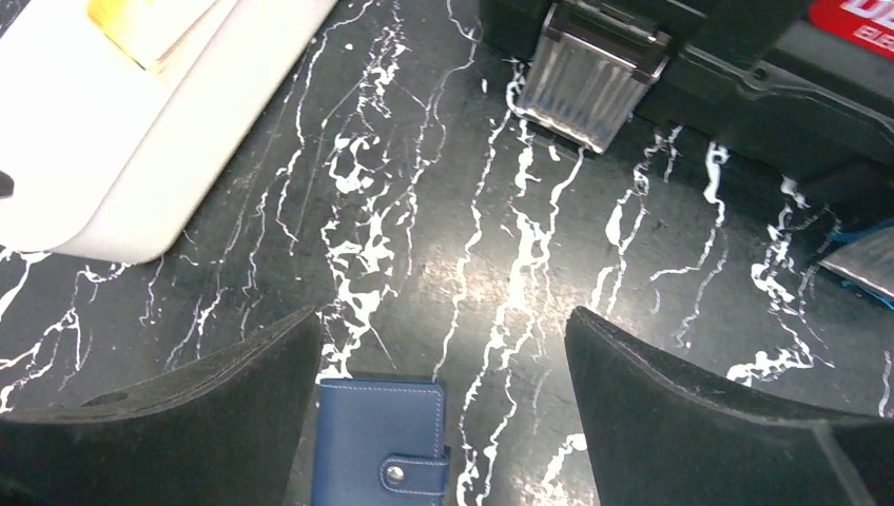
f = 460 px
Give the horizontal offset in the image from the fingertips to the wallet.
3.2 cm left
